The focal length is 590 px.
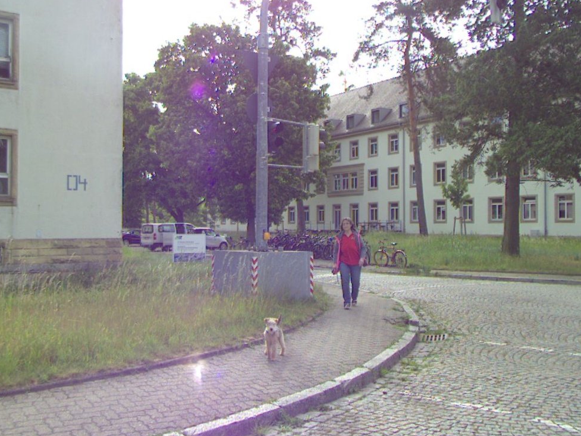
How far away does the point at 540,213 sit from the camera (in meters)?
51.0

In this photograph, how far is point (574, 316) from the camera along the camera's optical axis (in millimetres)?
10883

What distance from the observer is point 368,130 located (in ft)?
217

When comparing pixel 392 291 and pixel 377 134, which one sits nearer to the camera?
pixel 392 291

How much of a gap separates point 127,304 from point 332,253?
5087 mm

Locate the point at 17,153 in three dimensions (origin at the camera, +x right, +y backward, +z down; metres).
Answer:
(-8.35, -16.99, -1.90)

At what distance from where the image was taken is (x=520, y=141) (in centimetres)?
2015

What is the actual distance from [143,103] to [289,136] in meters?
25.8

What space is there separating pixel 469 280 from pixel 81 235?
11693mm

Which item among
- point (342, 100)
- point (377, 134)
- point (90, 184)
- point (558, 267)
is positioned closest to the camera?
point (90, 184)

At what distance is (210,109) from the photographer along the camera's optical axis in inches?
1451

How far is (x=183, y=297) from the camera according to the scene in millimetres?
9296

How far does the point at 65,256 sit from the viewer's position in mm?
17827

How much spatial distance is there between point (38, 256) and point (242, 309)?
11.1 meters

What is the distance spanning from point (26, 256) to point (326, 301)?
10.3 metres

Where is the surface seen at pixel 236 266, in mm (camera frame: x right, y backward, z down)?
(-954, -10232, 822)

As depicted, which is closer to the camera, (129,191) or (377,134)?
(129,191)

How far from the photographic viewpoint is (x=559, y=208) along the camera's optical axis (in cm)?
4980

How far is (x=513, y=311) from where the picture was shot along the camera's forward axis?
11229 millimetres

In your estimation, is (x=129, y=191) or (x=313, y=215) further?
(x=313, y=215)

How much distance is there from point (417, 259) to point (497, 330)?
38.4ft

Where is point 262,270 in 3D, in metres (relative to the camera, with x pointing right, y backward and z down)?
(-0.53, -10.54, 0.90)

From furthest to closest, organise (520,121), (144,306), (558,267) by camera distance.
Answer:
(520,121) > (558,267) > (144,306)
